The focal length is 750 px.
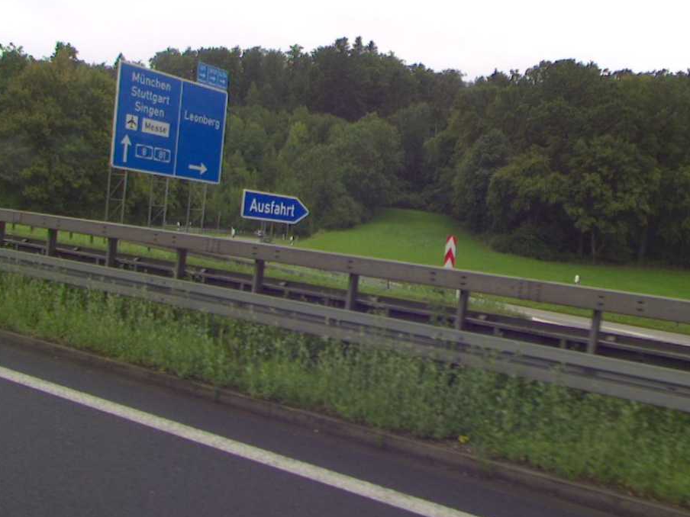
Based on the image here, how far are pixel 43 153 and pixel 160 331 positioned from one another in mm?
42946

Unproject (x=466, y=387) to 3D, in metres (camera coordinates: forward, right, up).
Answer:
(6.70, 1.09, -1.12)

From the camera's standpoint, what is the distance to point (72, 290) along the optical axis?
10.3 m

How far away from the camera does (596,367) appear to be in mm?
6296

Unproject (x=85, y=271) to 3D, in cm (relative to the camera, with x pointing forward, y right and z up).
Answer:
(1014, -344, -18)

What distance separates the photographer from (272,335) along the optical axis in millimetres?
8857

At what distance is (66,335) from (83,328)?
281 mm

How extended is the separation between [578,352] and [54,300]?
7108mm

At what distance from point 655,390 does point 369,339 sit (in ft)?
8.98

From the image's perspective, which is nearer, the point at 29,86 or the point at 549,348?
the point at 549,348

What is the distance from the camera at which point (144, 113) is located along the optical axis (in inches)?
1233

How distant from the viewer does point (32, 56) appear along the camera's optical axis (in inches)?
2117

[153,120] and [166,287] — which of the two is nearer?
[166,287]

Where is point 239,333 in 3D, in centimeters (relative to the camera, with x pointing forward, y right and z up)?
(857, -120, -82)

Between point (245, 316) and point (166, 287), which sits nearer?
point (245, 316)

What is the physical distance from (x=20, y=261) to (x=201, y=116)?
23.9m

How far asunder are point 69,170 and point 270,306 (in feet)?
142

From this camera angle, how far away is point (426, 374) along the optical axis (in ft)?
24.2

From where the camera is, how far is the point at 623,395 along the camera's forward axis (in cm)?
611

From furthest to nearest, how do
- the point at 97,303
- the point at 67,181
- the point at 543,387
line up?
the point at 67,181
the point at 97,303
the point at 543,387

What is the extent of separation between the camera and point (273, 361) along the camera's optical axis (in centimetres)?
817

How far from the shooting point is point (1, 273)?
36.3 feet

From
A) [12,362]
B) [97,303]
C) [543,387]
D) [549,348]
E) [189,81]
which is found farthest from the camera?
[189,81]
